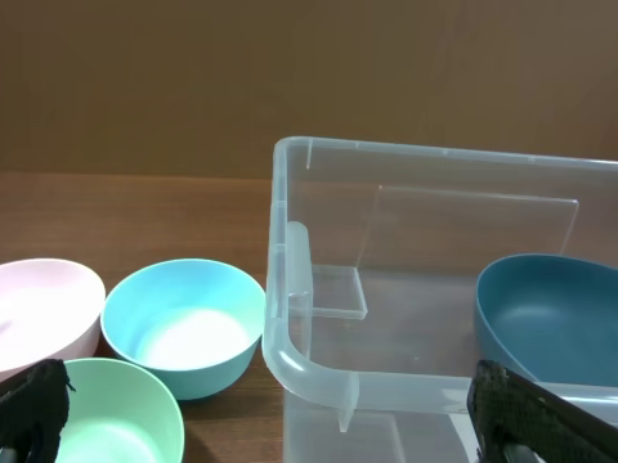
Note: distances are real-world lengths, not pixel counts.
Any idea how far the point at (x=125, y=364) is from the point at (x=583, y=19)?
Answer: The distance is about 66.4 centimetres.
What's the range from the camera to the point at (x=583, y=19)?
Answer: I'd say 56.5 centimetres.
What is the distance between the camera and the point at (x=133, y=391)?
Answer: 24.3 centimetres, roughly.
Which is closer: the point at (x=125, y=364), the point at (x=119, y=36)?
Answer: The point at (x=125, y=364) sits closer.
Could you tell me how far apart the point at (x=282, y=353) and the point at (x=133, y=391) really are?
Answer: About 14.2 centimetres, straight-line.
